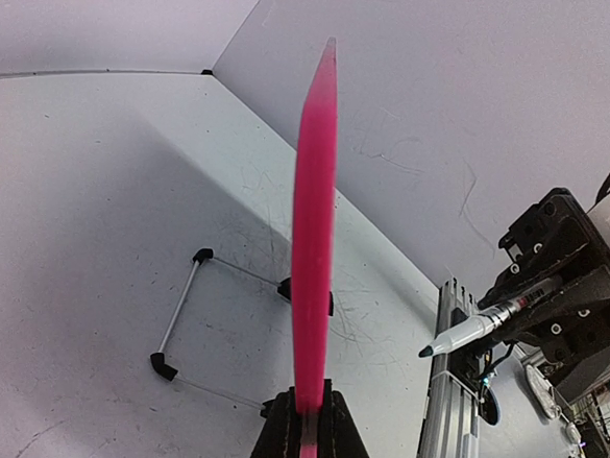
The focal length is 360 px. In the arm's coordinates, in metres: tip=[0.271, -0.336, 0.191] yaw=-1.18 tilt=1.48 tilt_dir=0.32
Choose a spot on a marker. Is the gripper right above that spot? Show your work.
Marker: at (484, 322)
Where the gripper would land: below the picture
Gap right in the picture ≈ 0.063 m
Gap up in the picture ≈ 0.038 m
Picture right, in the arm's axes = (cos(yaw), sin(yaw)) = (cos(-1.18), sin(-1.18)) = (0.381, -0.925)
Picture up, in the arm's axes = (-sin(yaw), cos(yaw)) = (0.925, 0.381)
Move = gap right · picture right + gap up · picture up = 0.063 · (0.381, -0.925) + 0.038 · (0.925, 0.381) = (0.059, -0.044) m
New position = tip + move = (0.271, -0.336) + (0.059, -0.044) = (0.330, -0.380) m
Length of the move = √(0.059² + (-0.044)²) = 0.074 m
Lined up (within 0.02 m)? 0.074 ≥ 0.02, so no
